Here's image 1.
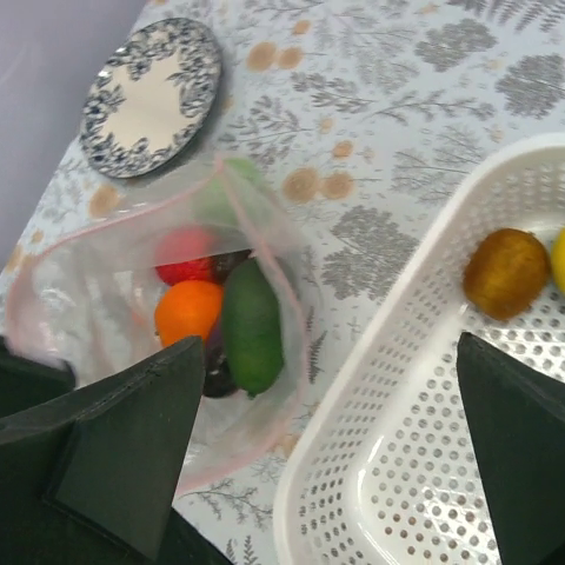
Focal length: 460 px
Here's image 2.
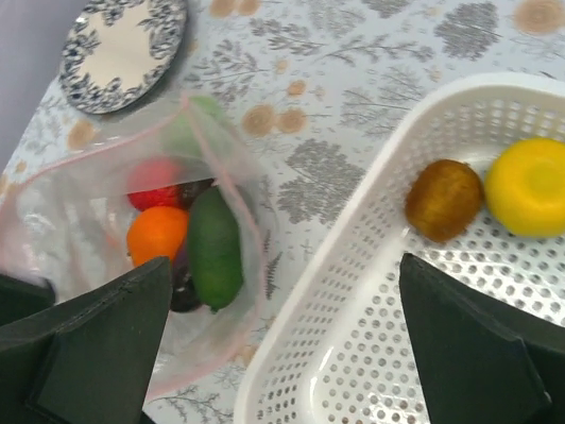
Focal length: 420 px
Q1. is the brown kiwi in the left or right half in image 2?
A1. Right.

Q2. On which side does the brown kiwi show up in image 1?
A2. Right.

